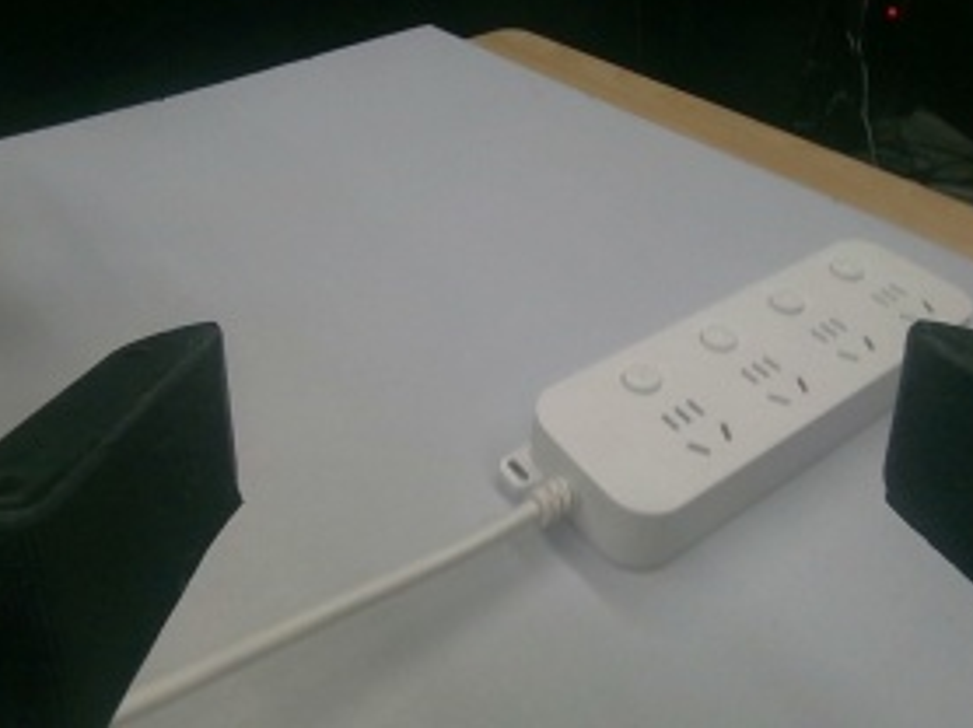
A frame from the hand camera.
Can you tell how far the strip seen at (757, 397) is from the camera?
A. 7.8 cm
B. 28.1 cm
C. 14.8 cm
B. 28.1 cm
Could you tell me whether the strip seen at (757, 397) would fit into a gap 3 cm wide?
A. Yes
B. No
B. No
